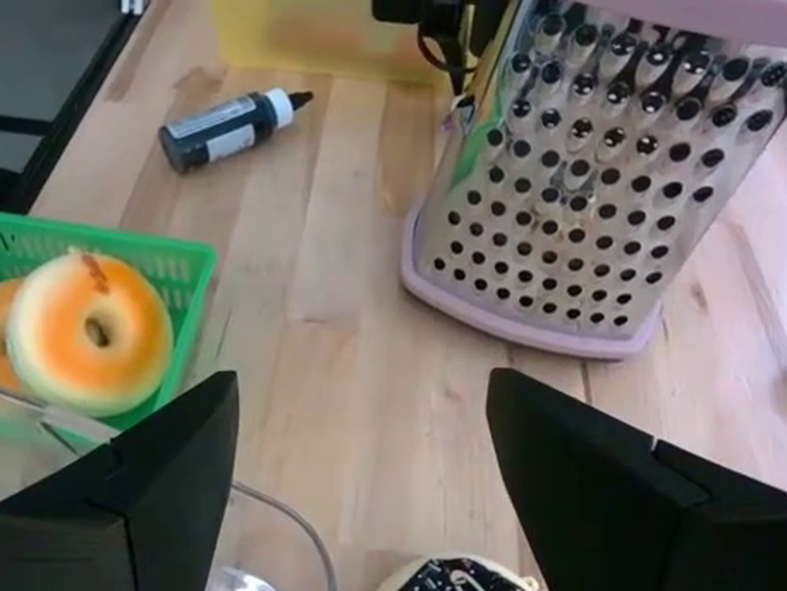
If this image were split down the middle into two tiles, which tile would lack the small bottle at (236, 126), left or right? right
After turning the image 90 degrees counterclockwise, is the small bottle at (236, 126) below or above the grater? below
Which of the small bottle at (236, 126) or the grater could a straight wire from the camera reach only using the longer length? the small bottle
